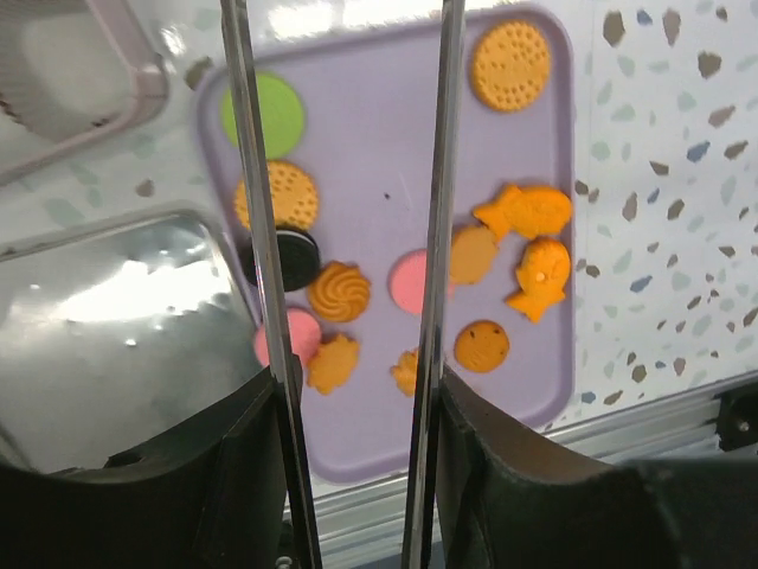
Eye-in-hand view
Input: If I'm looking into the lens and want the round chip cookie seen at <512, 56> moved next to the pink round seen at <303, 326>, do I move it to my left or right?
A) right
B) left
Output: A) right
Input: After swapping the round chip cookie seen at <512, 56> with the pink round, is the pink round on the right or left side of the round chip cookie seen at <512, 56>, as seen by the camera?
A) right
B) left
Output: A) right
